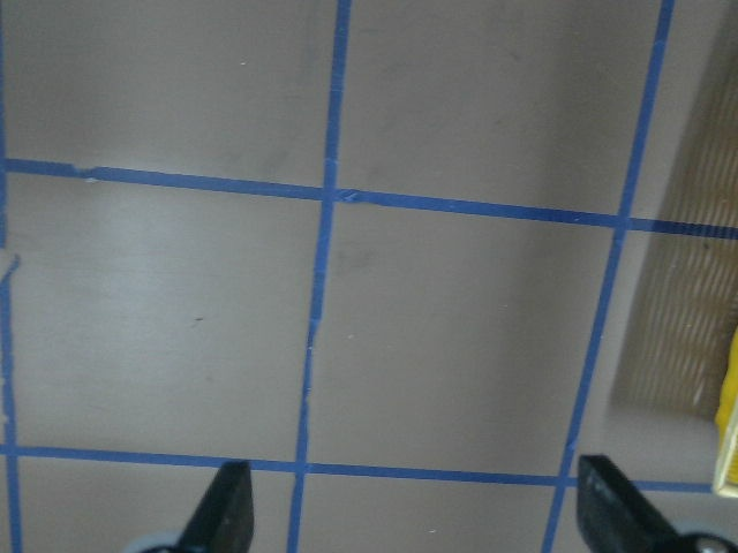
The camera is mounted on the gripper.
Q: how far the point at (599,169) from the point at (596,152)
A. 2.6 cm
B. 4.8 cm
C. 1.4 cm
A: C
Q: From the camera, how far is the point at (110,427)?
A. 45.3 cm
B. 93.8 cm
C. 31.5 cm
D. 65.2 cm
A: A
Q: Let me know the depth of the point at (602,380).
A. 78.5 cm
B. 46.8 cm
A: B
